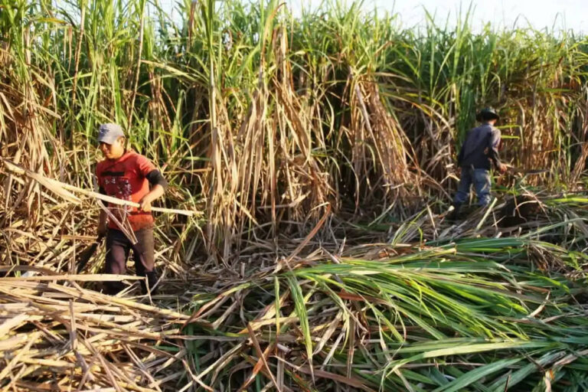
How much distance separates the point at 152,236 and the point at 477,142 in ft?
8.23

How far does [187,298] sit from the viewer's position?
2.57 metres

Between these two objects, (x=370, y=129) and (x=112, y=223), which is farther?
(x=370, y=129)

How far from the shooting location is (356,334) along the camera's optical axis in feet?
7.13

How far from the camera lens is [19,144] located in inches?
114

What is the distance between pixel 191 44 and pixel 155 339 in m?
2.04

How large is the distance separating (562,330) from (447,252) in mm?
701

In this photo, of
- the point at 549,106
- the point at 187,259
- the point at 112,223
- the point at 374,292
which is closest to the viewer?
the point at 374,292

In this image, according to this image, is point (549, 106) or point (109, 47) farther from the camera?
point (549, 106)

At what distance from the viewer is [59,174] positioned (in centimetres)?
298

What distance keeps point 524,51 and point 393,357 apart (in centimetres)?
361

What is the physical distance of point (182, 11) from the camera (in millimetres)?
3566

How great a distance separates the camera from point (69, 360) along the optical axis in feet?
6.27

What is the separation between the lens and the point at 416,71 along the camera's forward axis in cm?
424

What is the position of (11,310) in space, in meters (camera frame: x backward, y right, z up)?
(-1.97, -1.05, -0.42)

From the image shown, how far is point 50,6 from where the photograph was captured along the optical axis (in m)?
3.07

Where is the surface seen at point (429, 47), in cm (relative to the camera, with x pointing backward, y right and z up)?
(-449, 114, 125)

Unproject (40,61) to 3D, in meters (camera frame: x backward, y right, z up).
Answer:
(-3.16, -1.50, 0.80)

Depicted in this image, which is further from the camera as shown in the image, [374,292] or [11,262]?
[11,262]

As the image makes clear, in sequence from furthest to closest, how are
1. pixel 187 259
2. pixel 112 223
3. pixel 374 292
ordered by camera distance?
pixel 187 259
pixel 112 223
pixel 374 292

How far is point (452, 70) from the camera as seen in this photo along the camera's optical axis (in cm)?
429

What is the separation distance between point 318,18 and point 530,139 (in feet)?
6.84

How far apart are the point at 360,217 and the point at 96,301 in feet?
7.39
